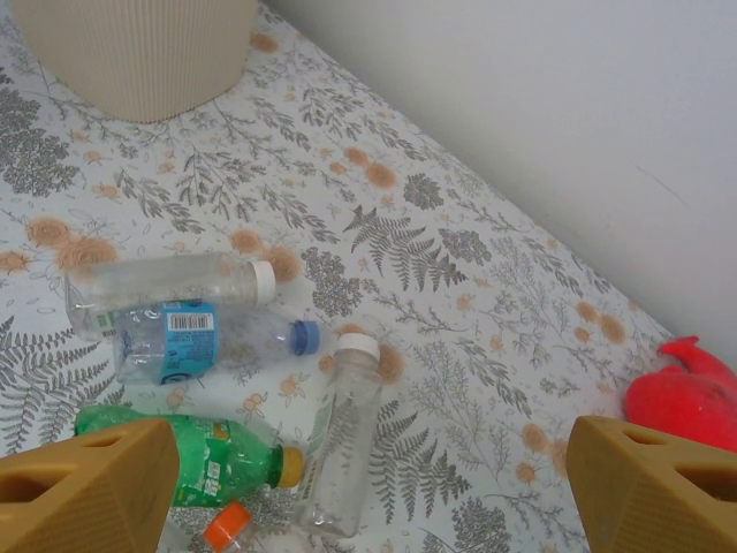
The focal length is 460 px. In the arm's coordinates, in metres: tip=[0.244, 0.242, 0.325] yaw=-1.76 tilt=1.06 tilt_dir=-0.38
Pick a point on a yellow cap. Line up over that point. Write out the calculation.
Yellow cap: pixel (293, 469)
Where the gripper would land: (246, 527)
Gap right in the picture ≈ 0.030 m
Gap up in the picture ≈ 0.040 m
Picture right, in the arm's axes = (cos(yaw), sin(yaw)) = (cos(-1.76), sin(-1.76)) = (-0.188, -0.982)
Picture up, in the arm's axes = (-sin(yaw), cos(yaw)) = (0.982, -0.188)
Move = gap right × picture right + gap up × picture up = 0.030 × (-0.188, -0.982) + 0.040 × (0.982, -0.188) = (0.034, -0.037) m
Goal = tip + move = (0.244, 0.242) + (0.034, -0.037) = (0.278, 0.205) m
Distance to move = √(0.034² + (-0.037)²) = 0.050 m
Lined up before moving (within 0.02 m)? 0.050 ≥ 0.02, so no
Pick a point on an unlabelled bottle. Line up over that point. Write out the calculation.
Unlabelled bottle: pixel (331, 494)
Where the gripper would land: (246, 527)
Gap right in the picture ≈ 0.053 m
Gap up in the picture ≈ 0.020 m
Picture right, in the arm's axes = (cos(yaw), sin(yaw)) = (cos(-1.76), sin(-1.76)) = (-0.188, -0.982)
Picture up, in the arm's axes = (-sin(yaw), cos(yaw)) = (0.982, -0.188)
Move = gap right × picture right + gap up × picture up = 0.053 × (-0.188, -0.982) + 0.020 × (0.982, -0.188) = (0.010, -0.056) m
Goal = tip + move = (0.244, 0.242) + (0.010, -0.056) = (0.254, 0.186) m
Distance to move = √(0.010² + (-0.056)²) = 0.057 m
Lined up before moving (within 0.02 m)? 0.057 ≥ 0.02, so no
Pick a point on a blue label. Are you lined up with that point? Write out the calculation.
Blue label: pixel (190, 322)
Where the gripper would land: (246, 527)
Gap right in the picture ≈ -0.062 m
Gap up in the picture ≈ 0.130 m
Picture right, in the arm's axes = (cos(yaw), sin(yaw)) = (cos(-1.76), sin(-1.76)) = (-0.188, -0.982)
Picture up, in the arm's axes = (-sin(yaw), cos(yaw)) = (0.982, -0.188)
Move = gap right × picture right + gap up × picture up = -0.062 × (-0.188, -0.982) + 0.130 × (0.982, -0.188) = (0.139, 0.036) m
Goal = tip + move = (0.244, 0.242) + (0.139, 0.036) = (0.383, 0.278) m
Distance to move = √(0.139² + 0.036²) = 0.144 m
Lined up (within 0.02 m)? 0.144 ≥ 0.02, so no
